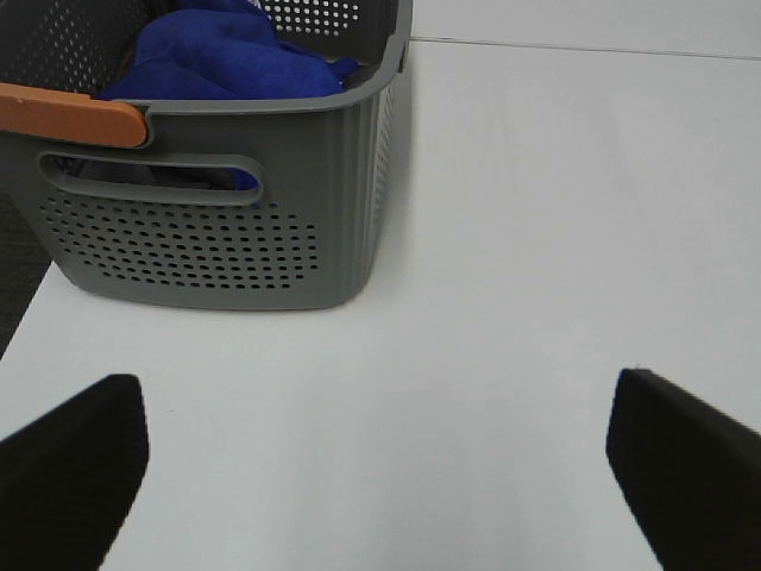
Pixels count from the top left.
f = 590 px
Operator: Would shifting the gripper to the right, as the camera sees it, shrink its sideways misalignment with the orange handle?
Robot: no
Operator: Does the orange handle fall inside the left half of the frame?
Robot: yes
